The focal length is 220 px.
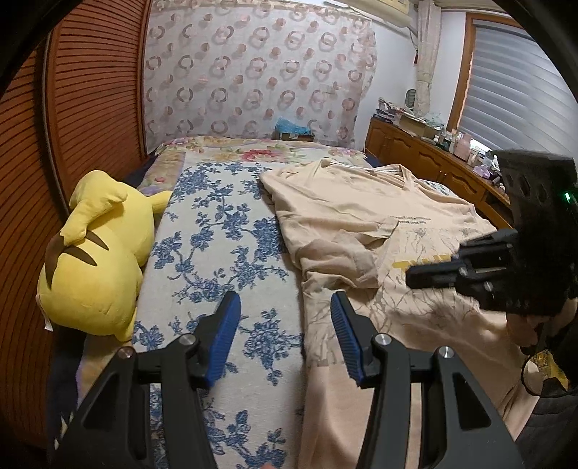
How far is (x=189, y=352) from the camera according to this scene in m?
0.068

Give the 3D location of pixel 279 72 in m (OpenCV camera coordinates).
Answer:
(-0.069, -1.513, 1.592)

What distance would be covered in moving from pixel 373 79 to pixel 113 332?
8.727 feet

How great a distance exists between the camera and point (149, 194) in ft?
2.041

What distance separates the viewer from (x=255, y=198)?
296 millimetres

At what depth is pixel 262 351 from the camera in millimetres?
143

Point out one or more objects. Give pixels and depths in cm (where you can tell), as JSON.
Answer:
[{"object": "yellow plush toy", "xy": [90, 260]}, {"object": "cluttered low wooden cabinet", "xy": [426, 152], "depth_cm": 143.8}, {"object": "bed", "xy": [231, 231], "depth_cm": 23.7}, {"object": "window blind", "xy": [513, 79]}, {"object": "patterned curtain", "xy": [253, 72], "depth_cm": 154.3}]

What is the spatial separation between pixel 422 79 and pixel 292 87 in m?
1.348

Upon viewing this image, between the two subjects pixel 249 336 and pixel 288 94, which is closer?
pixel 249 336

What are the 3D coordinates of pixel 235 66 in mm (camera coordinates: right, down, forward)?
(-447, -1507, 1467)

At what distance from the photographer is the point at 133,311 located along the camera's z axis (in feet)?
1.152

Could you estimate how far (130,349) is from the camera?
63 mm

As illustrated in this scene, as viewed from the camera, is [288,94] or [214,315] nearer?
[214,315]

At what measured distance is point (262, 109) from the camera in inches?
70.78

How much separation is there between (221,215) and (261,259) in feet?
0.278

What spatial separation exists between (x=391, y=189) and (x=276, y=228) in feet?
0.893

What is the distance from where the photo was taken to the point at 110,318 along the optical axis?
27.9 cm

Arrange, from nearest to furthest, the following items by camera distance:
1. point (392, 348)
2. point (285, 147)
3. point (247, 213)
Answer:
point (392, 348), point (247, 213), point (285, 147)
